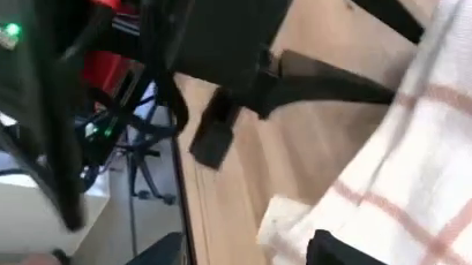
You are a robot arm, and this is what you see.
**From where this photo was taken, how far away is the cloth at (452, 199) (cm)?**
17.4 cm.

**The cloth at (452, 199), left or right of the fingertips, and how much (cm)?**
Right: 10.2 cm.

